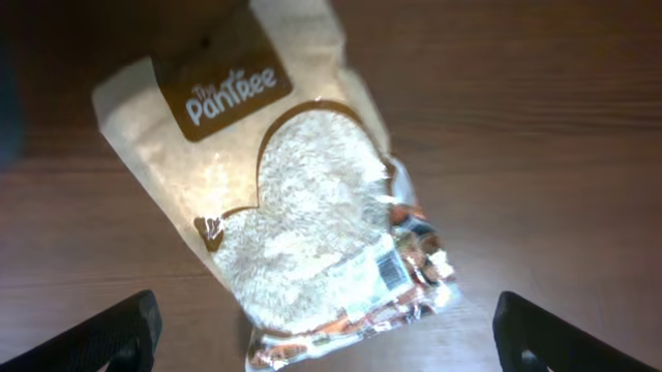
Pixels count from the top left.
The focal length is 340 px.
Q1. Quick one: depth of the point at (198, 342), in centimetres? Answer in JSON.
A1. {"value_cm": 22.5}

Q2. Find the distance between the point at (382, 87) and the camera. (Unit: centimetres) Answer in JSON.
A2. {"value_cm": 21.6}

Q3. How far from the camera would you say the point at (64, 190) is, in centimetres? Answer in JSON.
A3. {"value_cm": 21.3}

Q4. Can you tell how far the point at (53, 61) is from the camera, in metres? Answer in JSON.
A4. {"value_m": 0.206}

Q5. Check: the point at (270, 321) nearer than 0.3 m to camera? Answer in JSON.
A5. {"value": true}

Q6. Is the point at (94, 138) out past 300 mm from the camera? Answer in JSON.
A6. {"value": false}

